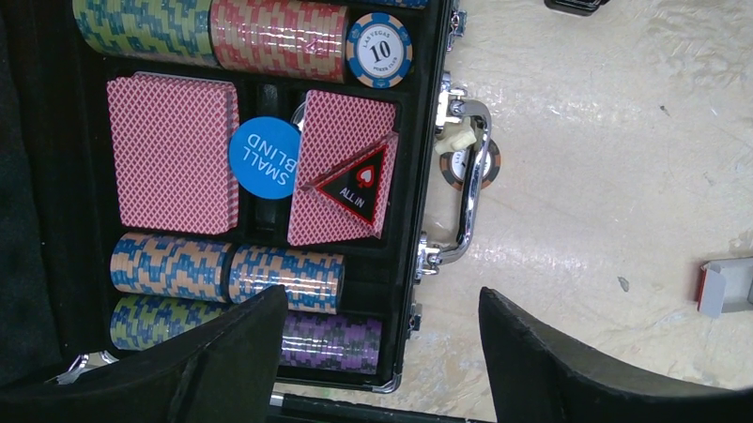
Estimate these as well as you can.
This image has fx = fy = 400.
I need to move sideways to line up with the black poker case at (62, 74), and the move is 177 mm left.
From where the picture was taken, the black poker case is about 217 mm away.
